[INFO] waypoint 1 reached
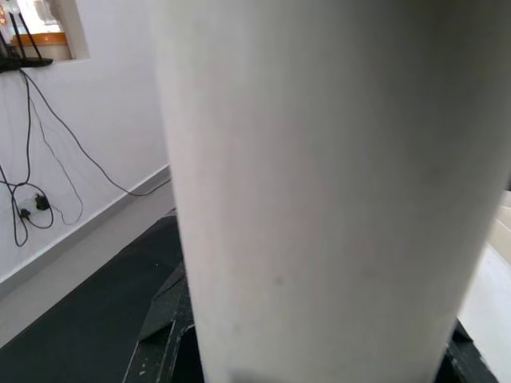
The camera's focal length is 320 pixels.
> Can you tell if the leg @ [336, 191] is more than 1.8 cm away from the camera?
Yes.
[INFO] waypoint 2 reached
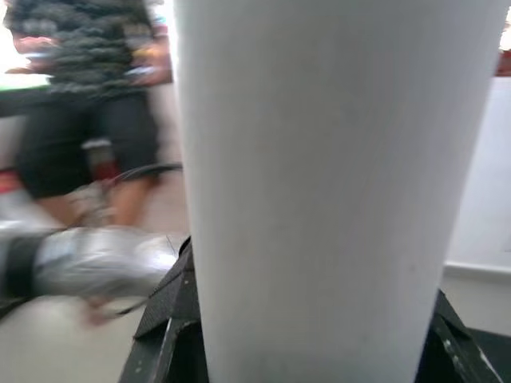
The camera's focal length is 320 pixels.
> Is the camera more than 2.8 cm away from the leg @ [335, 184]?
Yes.
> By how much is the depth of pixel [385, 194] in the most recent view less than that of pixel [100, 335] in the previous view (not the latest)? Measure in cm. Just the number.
23.4
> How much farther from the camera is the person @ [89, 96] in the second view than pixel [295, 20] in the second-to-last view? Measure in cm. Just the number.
93.7
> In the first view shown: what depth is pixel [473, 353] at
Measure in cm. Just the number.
6.3
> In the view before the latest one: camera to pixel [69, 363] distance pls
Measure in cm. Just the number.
26.0
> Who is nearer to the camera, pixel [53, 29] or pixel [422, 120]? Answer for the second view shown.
pixel [422, 120]
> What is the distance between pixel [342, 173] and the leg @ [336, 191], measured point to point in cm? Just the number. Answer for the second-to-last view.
0.3
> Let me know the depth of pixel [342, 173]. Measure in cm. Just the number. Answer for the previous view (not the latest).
4.3
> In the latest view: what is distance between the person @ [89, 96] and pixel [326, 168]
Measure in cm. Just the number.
109.8
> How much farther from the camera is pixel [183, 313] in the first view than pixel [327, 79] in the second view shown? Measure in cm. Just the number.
2.7
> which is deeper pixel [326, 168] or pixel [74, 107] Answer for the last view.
pixel [74, 107]
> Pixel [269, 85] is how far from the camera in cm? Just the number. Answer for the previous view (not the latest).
4.1
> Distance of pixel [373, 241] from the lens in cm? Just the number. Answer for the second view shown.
4.9
